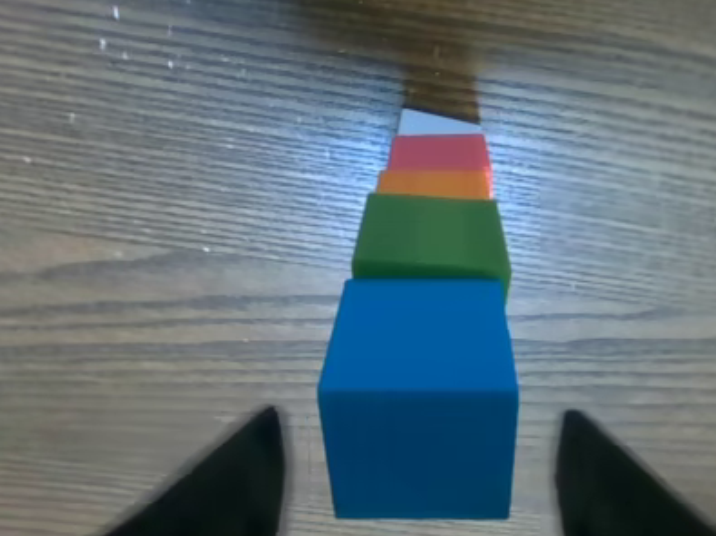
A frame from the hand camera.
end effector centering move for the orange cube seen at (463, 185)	1 centimetre to the right / 3 centimetres up
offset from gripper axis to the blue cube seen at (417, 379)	0 centimetres to the left / 2 centimetres up
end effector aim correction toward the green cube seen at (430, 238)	0 centimetres to the right / 3 centimetres up
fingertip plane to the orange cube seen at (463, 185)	4 centimetres
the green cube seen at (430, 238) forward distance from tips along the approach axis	2 centimetres
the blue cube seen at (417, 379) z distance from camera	8 centimetres
